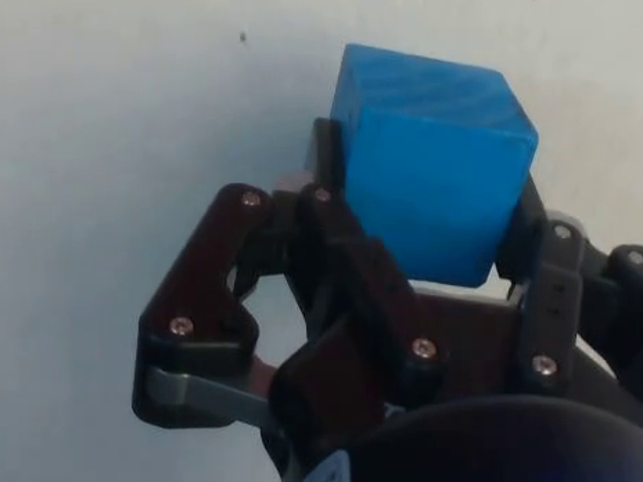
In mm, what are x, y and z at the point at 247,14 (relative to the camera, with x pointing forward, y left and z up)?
(338, 29, 89)

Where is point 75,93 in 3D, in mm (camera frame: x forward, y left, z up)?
(351, 102, 61)

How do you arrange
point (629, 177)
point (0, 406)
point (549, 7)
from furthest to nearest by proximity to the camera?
point (0, 406) > point (629, 177) > point (549, 7)

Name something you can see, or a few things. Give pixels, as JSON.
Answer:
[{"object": "large blue block", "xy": [431, 161]}]

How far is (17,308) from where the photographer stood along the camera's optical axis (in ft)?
1.29

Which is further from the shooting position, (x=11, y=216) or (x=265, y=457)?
(x=265, y=457)

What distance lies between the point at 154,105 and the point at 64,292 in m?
0.10

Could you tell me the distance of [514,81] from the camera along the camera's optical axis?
0.35 metres

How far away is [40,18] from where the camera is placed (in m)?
0.34

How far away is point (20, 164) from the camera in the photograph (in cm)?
36.4

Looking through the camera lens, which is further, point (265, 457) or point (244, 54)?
point (265, 457)

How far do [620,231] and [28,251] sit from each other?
0.866 ft

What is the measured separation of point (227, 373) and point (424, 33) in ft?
0.71

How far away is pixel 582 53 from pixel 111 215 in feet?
0.68

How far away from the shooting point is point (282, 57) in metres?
0.34

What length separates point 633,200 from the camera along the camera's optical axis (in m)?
0.37

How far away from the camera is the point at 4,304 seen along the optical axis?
39.3 centimetres

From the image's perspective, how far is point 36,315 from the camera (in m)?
0.40
